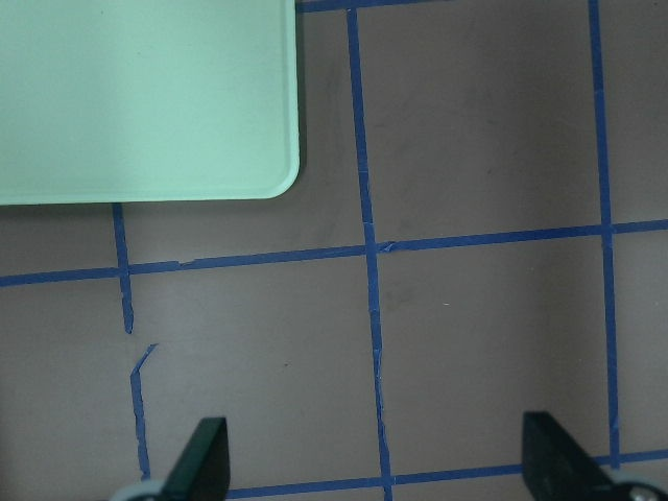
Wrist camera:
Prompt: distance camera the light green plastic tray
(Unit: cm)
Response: approx. 46.4 cm

